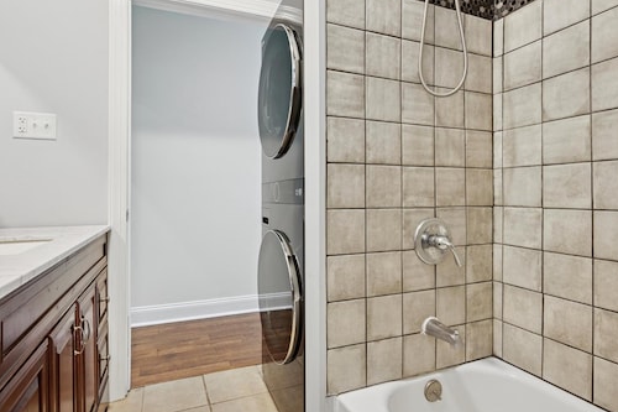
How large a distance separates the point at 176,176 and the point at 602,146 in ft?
8.47

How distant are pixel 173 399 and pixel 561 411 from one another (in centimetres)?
160

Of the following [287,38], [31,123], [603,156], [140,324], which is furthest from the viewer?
[140,324]

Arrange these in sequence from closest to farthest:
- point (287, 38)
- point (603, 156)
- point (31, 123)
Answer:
point (603, 156) < point (287, 38) < point (31, 123)

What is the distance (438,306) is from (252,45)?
2.61 meters

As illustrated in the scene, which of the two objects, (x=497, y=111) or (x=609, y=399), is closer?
(x=609, y=399)

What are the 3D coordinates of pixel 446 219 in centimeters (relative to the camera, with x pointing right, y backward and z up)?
(50, -130, -5)

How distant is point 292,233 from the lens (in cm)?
136

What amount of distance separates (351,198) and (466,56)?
675mm

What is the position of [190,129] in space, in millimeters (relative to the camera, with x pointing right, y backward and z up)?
(-963, -2791, 625)

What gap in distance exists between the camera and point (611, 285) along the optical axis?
3.49ft

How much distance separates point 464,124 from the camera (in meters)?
1.33

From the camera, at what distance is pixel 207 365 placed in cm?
210

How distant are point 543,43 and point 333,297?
1115 millimetres

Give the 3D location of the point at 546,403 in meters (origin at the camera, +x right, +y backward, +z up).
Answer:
(0.75, -1.17, -0.62)

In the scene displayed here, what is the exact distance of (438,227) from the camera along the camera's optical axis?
4.14 ft

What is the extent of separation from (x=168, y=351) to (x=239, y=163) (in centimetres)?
151

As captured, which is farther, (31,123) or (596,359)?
(31,123)

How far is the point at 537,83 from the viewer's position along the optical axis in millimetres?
1235

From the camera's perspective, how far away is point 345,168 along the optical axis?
3.70 feet

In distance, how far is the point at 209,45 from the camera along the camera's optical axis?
2818 millimetres

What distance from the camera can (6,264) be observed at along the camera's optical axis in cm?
73
